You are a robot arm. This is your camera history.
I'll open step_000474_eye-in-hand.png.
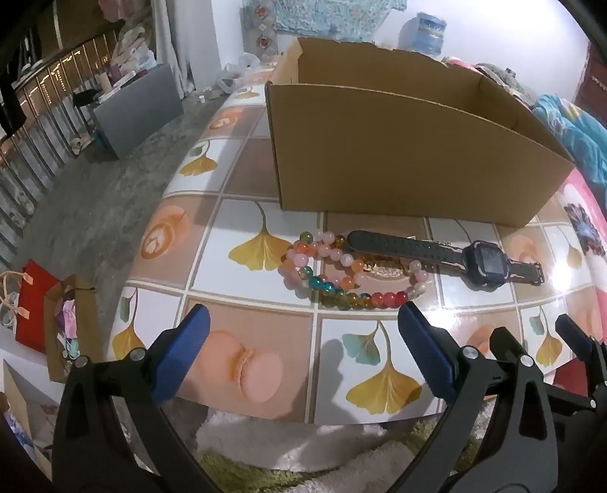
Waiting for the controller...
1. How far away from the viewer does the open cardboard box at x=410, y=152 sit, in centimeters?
The depth is 13.4 centimetres.
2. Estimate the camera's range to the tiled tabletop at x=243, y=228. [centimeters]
About 19.0 centimetres.
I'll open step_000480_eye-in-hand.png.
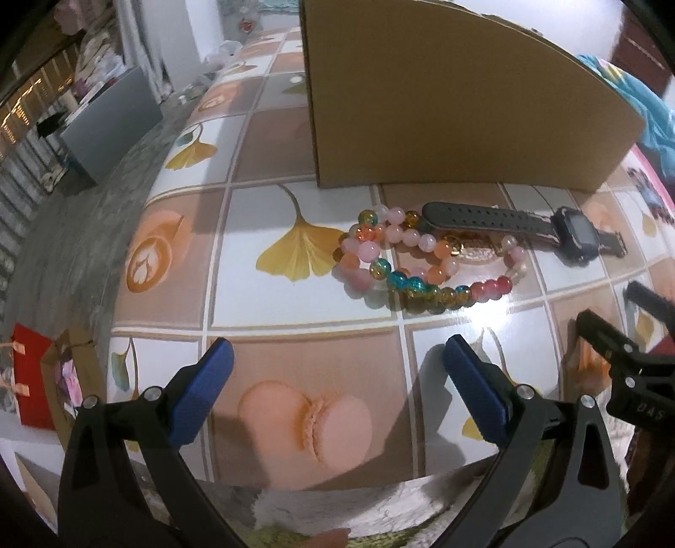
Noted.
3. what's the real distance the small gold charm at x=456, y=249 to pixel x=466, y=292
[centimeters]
The distance is about 2.9 centimetres.
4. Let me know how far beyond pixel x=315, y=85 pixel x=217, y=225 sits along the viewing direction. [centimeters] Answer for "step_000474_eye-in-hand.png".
Estimated 8.7 centimetres.
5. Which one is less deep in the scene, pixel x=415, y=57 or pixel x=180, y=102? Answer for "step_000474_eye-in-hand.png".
Pixel x=415, y=57, it seems.
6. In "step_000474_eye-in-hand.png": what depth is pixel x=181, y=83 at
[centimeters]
Around 128.4 centimetres.
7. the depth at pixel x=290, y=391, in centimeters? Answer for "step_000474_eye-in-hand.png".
Approximately 12.5 centimetres.
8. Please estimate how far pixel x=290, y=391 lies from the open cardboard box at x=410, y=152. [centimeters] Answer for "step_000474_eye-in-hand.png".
The distance is about 17.2 centimetres.
